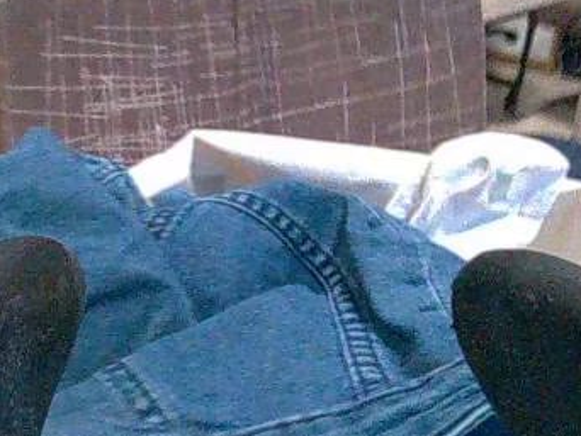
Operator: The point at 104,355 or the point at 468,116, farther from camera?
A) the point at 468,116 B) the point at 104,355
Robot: A)
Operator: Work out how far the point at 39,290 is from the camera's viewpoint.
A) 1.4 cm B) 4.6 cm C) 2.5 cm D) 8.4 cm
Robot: D)
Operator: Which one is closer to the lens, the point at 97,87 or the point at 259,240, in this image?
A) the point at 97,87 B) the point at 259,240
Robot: B)
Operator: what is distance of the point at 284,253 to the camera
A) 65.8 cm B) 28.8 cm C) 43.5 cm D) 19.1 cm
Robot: B)
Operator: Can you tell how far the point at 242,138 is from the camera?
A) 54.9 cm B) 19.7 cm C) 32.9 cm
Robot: C)
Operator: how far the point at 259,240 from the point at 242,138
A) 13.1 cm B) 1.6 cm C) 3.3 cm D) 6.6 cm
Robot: D)
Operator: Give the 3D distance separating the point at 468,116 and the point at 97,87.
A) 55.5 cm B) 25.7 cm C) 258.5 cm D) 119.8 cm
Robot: B)
